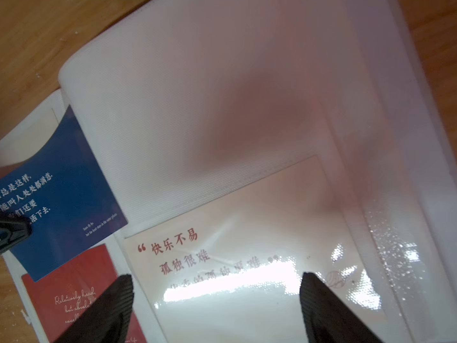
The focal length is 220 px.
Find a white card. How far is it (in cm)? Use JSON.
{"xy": [232, 222], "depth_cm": 14.4}
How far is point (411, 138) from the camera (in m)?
0.117
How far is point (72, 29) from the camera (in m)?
0.178
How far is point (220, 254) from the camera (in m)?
0.149
